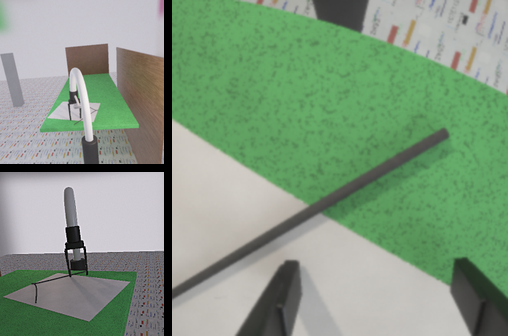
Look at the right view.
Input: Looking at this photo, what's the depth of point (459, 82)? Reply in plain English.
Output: Point (459, 82) is at a depth of 12.2 cm.
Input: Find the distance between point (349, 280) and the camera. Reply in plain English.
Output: Point (349, 280) is at a depth of 13.5 cm.
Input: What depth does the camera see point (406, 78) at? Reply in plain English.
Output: Looking through the camera, point (406, 78) is about 12.2 cm away.
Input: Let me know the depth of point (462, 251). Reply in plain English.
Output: Point (462, 251) lies at roughly 13.4 cm from the camera.
